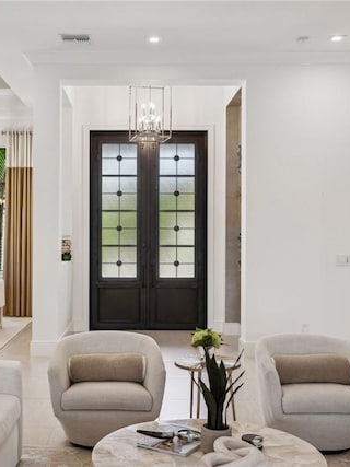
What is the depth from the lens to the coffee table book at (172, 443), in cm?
266.0
